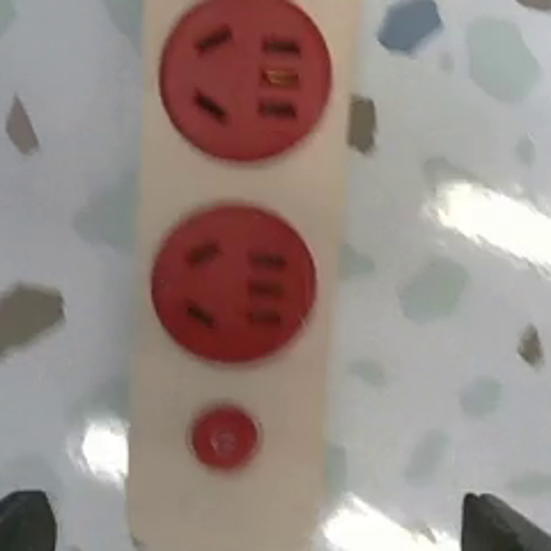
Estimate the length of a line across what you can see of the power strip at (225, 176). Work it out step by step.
True span ≈ 4.5 cm
Edge pixels: (141, 172), (345, 184)
Span in the image = √((345 − 141)² + (184 − 172)²) = 204 px
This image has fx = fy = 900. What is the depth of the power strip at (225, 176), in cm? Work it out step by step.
Depth = focal length × true span / span in the image = 900 × 4.5 / 204 = 19.9 cm
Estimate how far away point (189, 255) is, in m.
0.20
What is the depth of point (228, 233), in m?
0.20
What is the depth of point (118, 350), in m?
0.23
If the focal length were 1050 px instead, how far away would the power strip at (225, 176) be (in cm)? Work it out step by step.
Depth = focal length × true span / span in the image = 1050 × 4.5 / 204 = 23.2 cm
